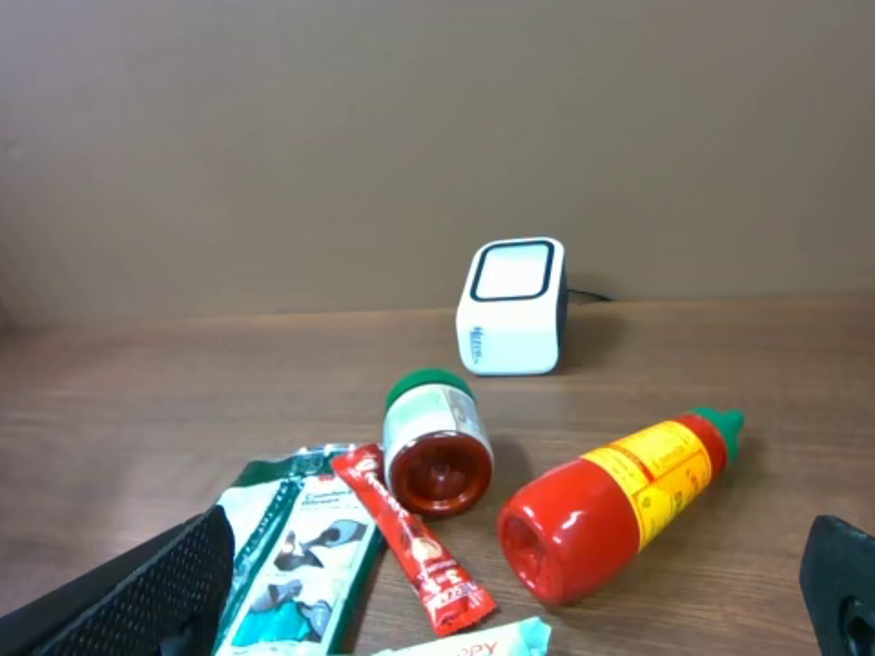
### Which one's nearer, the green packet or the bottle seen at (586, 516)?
bottle

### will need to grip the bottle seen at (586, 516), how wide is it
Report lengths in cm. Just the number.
5.0

